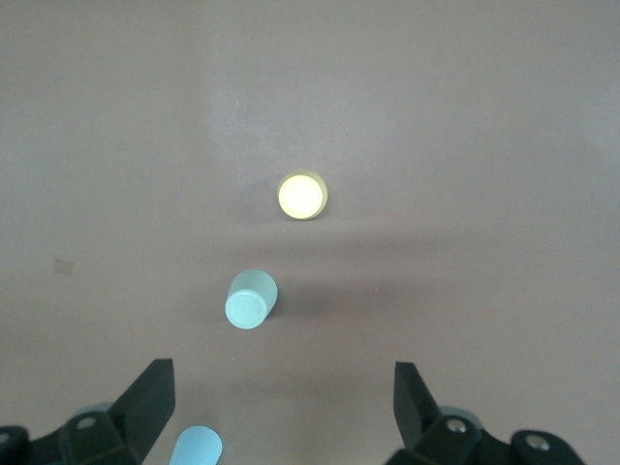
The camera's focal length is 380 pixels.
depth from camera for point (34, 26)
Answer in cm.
Approximately 53.6 centimeters

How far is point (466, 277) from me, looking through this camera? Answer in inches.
Approximately 23.0 inches

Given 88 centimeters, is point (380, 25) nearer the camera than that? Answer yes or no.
Yes

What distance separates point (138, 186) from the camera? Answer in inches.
Approximately 22.3 inches

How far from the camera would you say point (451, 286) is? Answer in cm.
Approximately 58.6 centimeters

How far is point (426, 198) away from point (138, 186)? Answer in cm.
Approximately 43.8 centimeters

